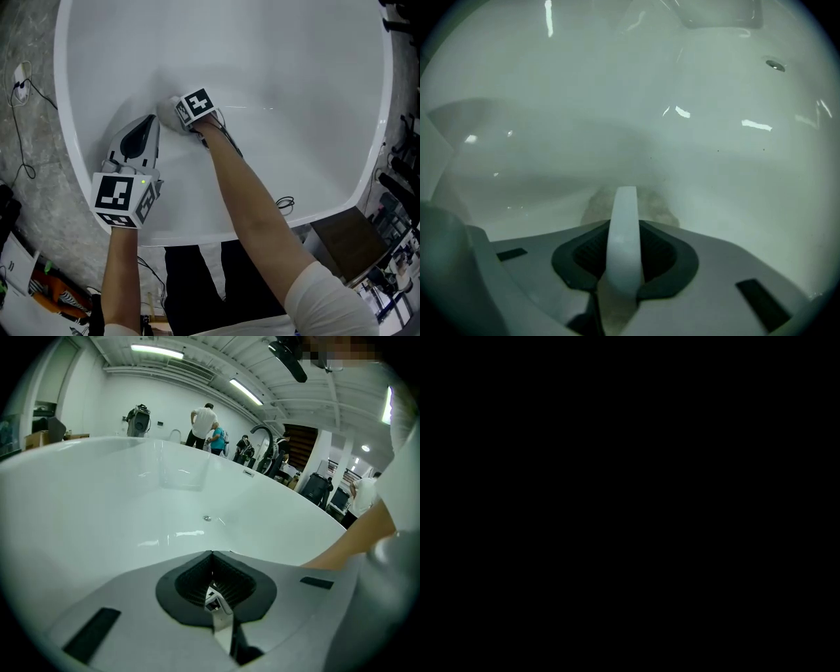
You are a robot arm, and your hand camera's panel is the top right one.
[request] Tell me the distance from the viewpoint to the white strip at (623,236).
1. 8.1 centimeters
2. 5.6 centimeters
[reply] 1
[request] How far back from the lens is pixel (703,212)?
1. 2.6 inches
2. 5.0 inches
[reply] 2
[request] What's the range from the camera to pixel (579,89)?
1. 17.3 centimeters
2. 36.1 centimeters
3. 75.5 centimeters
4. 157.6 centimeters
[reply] 1
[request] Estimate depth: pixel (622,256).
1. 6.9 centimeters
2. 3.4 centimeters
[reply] 1
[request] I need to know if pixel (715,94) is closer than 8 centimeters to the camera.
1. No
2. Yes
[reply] 1
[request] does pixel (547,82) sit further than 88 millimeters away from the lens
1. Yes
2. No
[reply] 1
